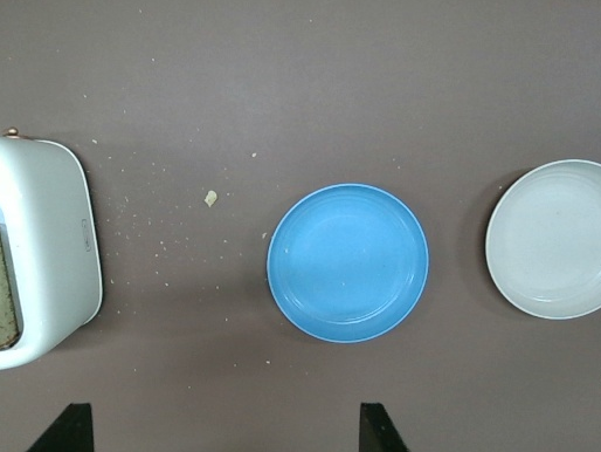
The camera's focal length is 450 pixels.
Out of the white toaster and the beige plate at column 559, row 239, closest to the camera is the white toaster.
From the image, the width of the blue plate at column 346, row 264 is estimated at 197 mm.
